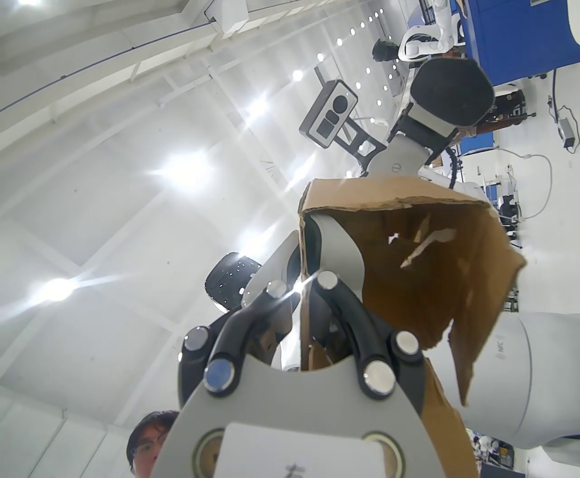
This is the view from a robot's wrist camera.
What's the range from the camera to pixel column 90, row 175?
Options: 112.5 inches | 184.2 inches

112.5 inches

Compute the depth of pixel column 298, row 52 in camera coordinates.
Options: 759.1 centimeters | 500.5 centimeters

500.5 centimeters

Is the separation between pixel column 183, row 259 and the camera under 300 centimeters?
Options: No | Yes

No

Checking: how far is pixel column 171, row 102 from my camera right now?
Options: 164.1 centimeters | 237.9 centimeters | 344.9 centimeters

344.9 centimeters

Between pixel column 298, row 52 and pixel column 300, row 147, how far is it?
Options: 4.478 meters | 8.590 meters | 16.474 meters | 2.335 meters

2.335 meters

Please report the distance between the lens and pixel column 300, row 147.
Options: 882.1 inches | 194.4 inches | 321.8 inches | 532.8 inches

194.4 inches

